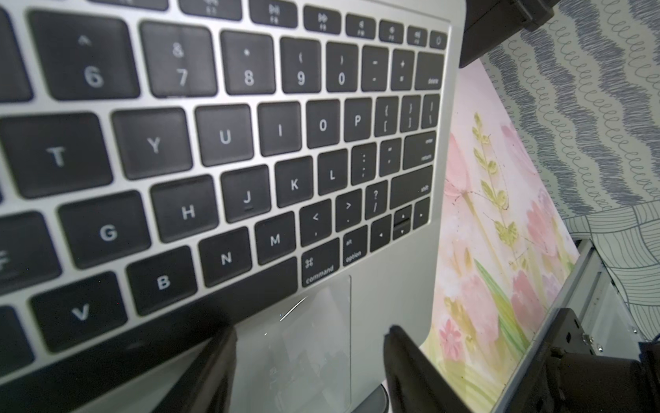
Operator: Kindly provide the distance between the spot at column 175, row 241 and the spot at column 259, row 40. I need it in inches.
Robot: 2.4 inches.
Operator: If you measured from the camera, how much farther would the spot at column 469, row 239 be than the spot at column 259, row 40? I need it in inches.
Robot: 8.6 inches.
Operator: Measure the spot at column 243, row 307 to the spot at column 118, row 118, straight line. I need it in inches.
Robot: 2.7 inches.
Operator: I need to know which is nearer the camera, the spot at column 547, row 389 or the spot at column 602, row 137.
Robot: The spot at column 547, row 389.
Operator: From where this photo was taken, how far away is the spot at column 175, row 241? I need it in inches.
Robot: 2.9 inches.
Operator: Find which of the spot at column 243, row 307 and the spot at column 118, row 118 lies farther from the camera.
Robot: The spot at column 243, row 307.
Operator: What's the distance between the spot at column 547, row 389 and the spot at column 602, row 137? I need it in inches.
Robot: 14.9 inches.
